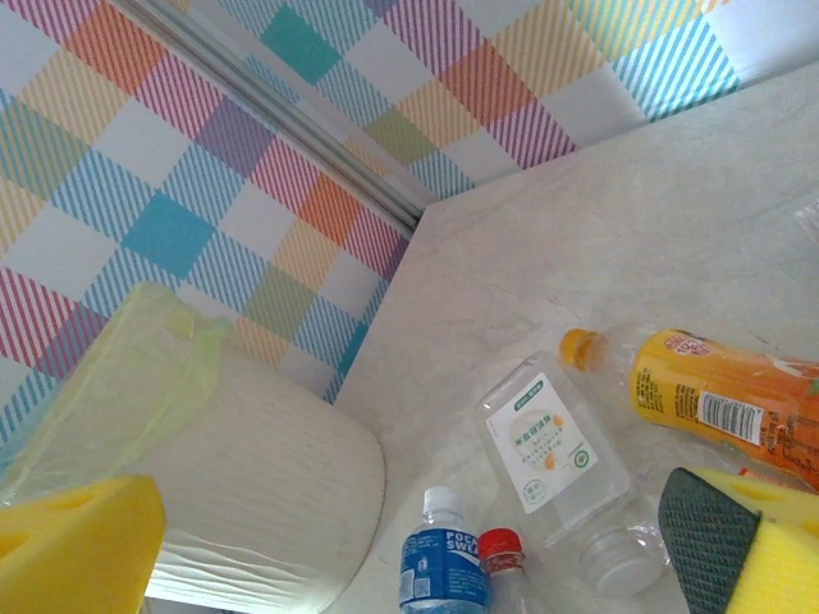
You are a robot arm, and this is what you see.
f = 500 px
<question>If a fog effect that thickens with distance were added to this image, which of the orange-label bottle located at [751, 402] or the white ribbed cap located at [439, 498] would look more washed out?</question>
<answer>the white ribbed cap</answer>
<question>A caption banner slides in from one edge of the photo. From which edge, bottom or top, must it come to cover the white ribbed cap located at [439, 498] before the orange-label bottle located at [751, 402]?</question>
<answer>bottom</answer>
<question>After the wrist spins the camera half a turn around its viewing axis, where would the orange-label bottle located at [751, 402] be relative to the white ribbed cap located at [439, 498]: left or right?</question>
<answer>left</answer>
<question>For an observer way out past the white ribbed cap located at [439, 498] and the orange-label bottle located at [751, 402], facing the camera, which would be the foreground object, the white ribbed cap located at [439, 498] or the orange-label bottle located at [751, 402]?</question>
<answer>the white ribbed cap</answer>
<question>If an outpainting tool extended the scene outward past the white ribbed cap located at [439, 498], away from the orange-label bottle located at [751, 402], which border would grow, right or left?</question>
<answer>left</answer>
